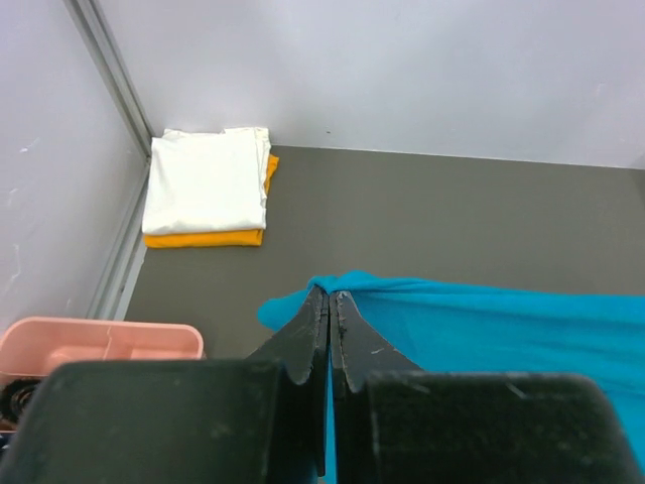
Can you estimate how far the surface at 563,80 is from the surface at 548,75? Reply in plain English. -> The distance from the surface at 548,75 to the surface at 563,80 is 2.9 cm.
Straight-line distance, the surface at 41,148 to the surface at 124,234? Reply in plain English. -> The actual distance between the surface at 41,148 and the surface at 124,234 is close to 19.3 cm.
Can you tell how far the surface at 548,75 is from the camera? Reply in plain English. -> The camera's distance to the surface at 548,75 comes out to 60.8 cm.
What's the camera-distance offset of the surface at 563,80 beyond the surface at 53,246? Reply in plain English. -> The range offset of the surface at 563,80 beyond the surface at 53,246 is 8.8 cm.
The surface at 522,29 and the surface at 53,246: distance? Reply in plain English. -> The actual distance between the surface at 522,29 and the surface at 53,246 is close to 71.6 cm.
